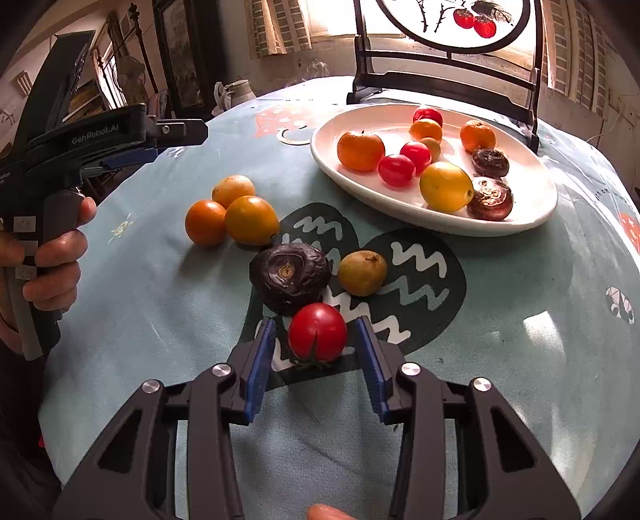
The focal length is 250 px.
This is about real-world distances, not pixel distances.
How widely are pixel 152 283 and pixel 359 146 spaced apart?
213 millimetres

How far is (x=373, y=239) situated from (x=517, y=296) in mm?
111

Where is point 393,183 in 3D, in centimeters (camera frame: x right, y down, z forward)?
(6.3, -6.4, 18.8)

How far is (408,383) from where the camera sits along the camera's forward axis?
70 mm

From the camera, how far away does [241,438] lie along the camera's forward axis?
0.097 m

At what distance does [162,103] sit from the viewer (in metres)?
1.277

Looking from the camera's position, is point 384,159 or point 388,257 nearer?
point 388,257

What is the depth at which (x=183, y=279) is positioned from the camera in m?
0.173

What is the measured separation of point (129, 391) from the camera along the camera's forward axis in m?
0.115

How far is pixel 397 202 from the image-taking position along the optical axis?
5.46 inches

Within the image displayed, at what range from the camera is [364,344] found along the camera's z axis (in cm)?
9.7

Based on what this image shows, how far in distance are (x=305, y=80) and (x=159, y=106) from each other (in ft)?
4.057

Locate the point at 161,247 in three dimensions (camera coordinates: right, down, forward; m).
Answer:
(-0.149, -0.013, 0.202)

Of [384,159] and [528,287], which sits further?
[384,159]

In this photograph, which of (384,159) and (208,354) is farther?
(384,159)

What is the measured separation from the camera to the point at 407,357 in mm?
118

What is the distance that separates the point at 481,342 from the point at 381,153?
0.557 ft
